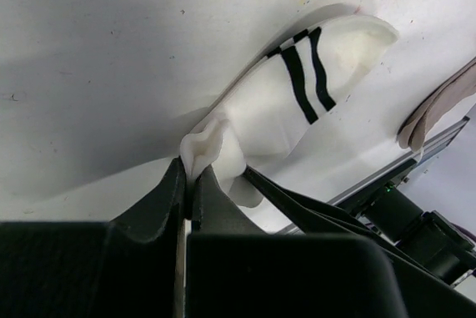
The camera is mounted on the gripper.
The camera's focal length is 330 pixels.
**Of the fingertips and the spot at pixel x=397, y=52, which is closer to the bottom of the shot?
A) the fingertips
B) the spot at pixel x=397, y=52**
A

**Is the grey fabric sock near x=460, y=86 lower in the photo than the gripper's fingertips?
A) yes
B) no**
B

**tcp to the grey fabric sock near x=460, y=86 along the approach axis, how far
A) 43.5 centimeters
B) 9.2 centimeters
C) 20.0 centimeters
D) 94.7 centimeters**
C

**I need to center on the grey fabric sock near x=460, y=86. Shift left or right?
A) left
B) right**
B

